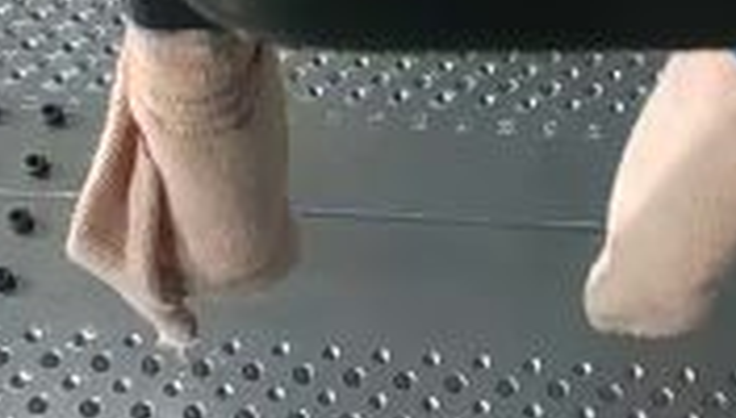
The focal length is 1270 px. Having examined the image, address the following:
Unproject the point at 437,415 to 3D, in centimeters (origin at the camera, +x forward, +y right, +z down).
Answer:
(49.0, 2.7, 7.9)

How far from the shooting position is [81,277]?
1.730 ft

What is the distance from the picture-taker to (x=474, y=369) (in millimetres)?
502

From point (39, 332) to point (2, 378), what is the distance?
2.4cm

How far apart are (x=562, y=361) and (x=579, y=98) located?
0.142 meters

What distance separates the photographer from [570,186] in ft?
1.825

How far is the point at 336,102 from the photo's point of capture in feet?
1.923

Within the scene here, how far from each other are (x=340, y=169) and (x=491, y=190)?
6.7 cm

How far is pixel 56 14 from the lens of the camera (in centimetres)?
62.2

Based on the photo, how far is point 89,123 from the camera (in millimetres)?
580

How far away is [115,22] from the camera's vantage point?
62.1 centimetres

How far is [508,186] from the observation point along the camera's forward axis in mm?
556

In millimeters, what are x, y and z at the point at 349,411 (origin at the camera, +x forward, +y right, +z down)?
(492, -7, 78)

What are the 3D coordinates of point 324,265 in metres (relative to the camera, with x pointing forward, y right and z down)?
(0.532, -0.018, 0.024)

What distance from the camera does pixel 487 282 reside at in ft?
1.727
